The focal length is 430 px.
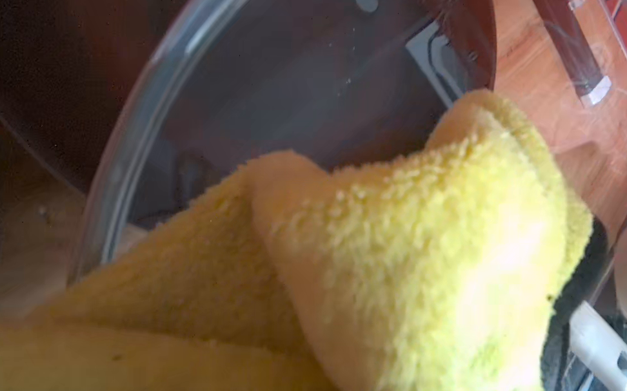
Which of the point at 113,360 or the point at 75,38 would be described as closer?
the point at 113,360

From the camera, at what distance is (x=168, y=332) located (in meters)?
0.098

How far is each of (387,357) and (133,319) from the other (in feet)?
0.178

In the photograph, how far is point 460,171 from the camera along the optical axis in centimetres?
7.6

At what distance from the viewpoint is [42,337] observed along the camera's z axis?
0.323ft

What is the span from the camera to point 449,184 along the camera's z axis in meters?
0.075

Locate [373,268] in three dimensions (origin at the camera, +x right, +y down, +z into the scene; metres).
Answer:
(0.011, 0.011, 0.074)

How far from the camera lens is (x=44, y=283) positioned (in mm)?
293

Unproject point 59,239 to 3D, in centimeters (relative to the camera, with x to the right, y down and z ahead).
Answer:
(-13.9, 2.2, 29.7)

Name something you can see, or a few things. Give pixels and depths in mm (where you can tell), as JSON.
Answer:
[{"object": "lid", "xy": [333, 11]}, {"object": "yellow cloth", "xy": [399, 259], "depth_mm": 73}]

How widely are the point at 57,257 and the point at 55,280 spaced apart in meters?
0.012

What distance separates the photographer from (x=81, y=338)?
9.7 cm

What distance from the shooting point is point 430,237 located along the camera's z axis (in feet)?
0.240

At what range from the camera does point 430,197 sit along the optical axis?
75 millimetres

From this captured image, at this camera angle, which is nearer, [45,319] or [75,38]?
[45,319]

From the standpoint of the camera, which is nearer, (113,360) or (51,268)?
(113,360)

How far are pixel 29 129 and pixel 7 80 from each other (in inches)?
0.93
